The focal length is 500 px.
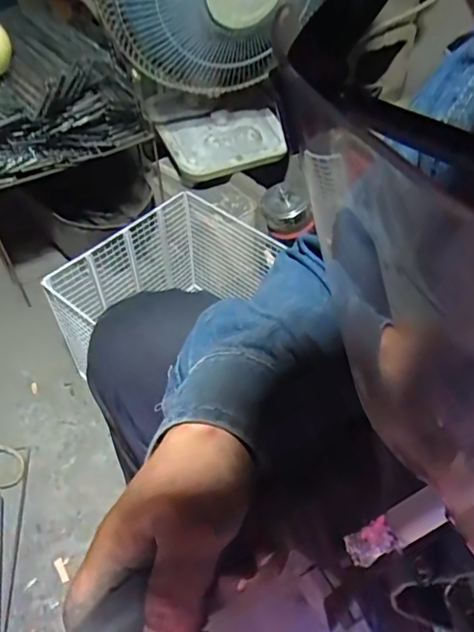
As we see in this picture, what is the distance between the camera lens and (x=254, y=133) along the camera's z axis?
980mm

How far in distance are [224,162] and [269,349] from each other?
2.424 ft

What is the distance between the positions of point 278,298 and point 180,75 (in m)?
0.641

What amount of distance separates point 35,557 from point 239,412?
63.2 centimetres

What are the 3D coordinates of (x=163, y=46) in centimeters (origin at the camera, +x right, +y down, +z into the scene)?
(-11.6, -42.4, 79.5)

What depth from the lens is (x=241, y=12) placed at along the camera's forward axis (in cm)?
74.8

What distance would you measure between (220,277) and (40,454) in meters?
0.463

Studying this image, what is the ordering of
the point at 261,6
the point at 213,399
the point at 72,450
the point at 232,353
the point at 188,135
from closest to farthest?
1. the point at 213,399
2. the point at 232,353
3. the point at 261,6
4. the point at 72,450
5. the point at 188,135

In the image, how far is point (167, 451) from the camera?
25.6 centimetres

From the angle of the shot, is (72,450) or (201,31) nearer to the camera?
(201,31)

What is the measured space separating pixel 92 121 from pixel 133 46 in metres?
0.140

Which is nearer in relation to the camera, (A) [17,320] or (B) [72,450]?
(B) [72,450]

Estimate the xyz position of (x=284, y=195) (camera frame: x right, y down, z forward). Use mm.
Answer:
(76, -193, 807)

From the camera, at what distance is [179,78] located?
0.860 meters

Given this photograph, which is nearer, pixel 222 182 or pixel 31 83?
pixel 31 83

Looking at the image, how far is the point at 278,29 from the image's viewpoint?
790 mm

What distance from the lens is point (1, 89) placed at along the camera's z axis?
0.791m

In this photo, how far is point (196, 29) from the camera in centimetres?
75.9

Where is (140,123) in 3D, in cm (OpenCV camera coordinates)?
(-17.0, -34.0, 88.9)

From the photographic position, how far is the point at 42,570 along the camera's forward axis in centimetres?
72.9

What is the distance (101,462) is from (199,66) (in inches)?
26.80

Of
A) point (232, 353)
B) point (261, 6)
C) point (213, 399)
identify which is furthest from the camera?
point (261, 6)

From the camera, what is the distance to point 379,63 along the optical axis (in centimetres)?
98.0
